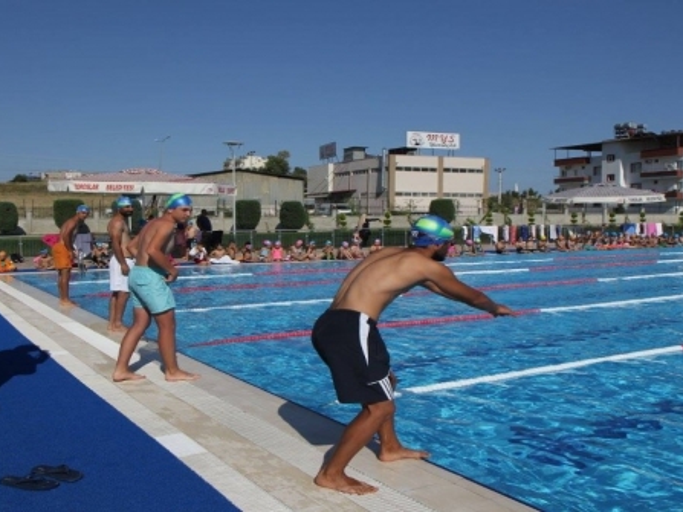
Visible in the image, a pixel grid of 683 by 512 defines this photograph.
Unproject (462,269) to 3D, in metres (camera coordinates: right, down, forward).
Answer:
(3.59, 0.41, 21.82)

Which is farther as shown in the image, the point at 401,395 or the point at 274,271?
the point at 274,271

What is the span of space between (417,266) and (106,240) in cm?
2452

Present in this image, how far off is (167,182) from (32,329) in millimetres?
13281

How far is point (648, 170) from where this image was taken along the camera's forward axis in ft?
268

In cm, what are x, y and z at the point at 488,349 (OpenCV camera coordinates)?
(187, 119, 936)

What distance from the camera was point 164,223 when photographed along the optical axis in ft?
21.0

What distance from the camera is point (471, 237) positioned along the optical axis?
1168 inches

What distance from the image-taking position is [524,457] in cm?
531

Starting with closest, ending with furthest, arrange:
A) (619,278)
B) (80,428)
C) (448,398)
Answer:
(80,428) < (448,398) < (619,278)

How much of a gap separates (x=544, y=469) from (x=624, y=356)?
4.29 meters

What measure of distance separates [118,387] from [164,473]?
2.26 meters

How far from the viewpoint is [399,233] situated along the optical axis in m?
30.6

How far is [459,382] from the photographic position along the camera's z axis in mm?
7449

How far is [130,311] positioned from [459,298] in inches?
381

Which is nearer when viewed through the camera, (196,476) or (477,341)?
(196,476)

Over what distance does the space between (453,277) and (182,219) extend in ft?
10.4

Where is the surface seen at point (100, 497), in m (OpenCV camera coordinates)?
(-1.31, 1.31, 3.83)

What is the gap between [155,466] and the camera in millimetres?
4311

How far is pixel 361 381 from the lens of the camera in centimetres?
396

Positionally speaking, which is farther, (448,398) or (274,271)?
(274,271)

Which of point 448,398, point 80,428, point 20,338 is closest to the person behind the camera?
point 80,428

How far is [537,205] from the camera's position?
76.7 m
